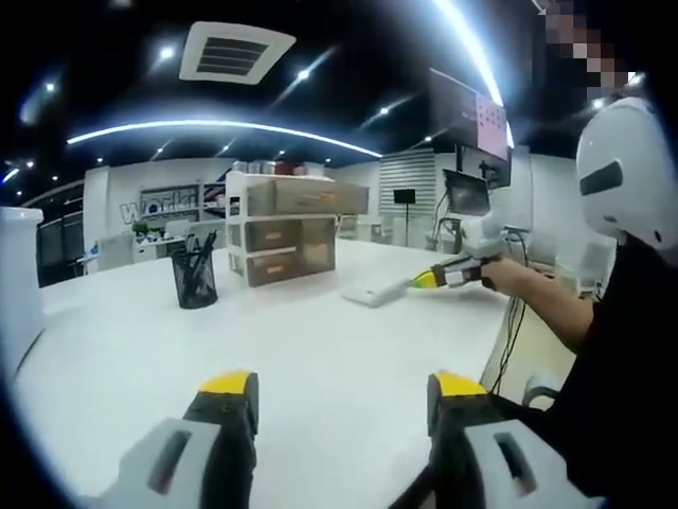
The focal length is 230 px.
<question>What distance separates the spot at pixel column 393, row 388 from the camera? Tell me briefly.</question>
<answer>Close to 17.6 cm.</answer>
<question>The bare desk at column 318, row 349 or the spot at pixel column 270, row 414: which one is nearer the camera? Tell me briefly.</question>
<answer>Should be the spot at pixel column 270, row 414.</answer>
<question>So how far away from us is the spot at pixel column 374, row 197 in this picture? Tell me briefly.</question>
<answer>It's 563.3 cm away.</answer>
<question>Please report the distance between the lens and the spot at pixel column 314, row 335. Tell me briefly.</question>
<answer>About 27.1 cm from the camera.</answer>
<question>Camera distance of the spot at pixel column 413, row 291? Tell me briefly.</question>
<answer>Depth: 42.7 cm.</answer>
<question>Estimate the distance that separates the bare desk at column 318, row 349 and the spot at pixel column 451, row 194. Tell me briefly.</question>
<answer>Straight line: 93.2 cm.</answer>
